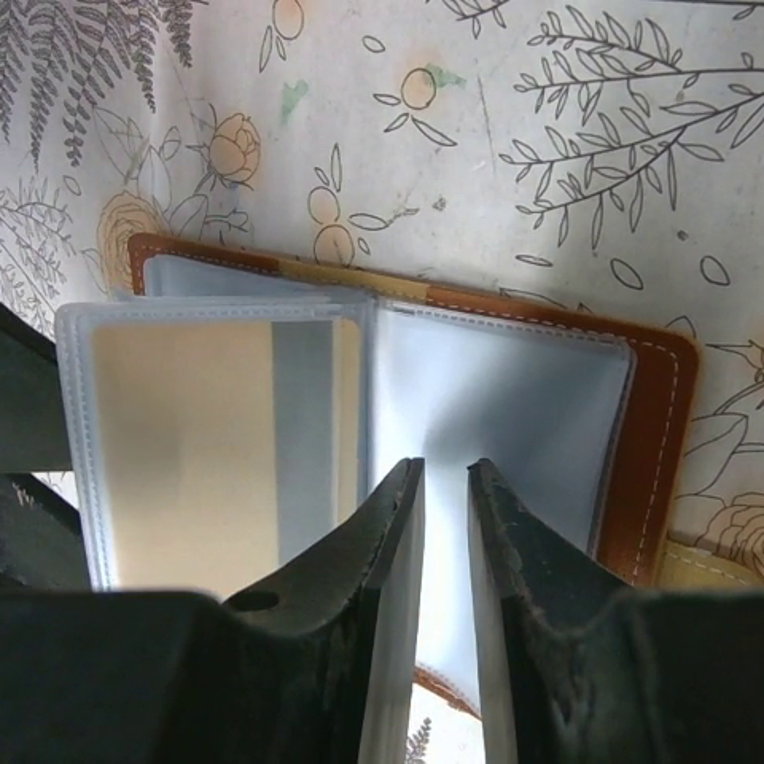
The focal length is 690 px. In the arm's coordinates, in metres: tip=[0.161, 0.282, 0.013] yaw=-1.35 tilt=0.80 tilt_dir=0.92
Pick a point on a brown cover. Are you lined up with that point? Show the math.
Brown cover: at (654, 414)
Going straight down, the gripper lands at: (460, 465)
Gap right in the picture ~ 0.041 m
Gap up in the picture ~ 0.018 m
Picture right, in the arm's axes = (cos(yaw), sin(yaw)) = (cos(-1.35), sin(-1.35)) = (0.219, -0.976)
Picture up, in the arm's axes = (-sin(yaw), cos(yaw)) = (0.976, 0.219)
Move = gap right * picture right + gap up * picture up = 0.041 * (0.219, -0.976) + 0.018 * (0.976, 0.219) = (0.027, -0.036) m
New position = tip + move = (0.161, 0.282) + (0.027, -0.036) = (0.188, 0.246) m
Distance to move = sqrt(0.027**2 + (-0.036)**2) = 0.045 m
Lined up (within 0.02 m)? 0.045 >= 0.02, so no
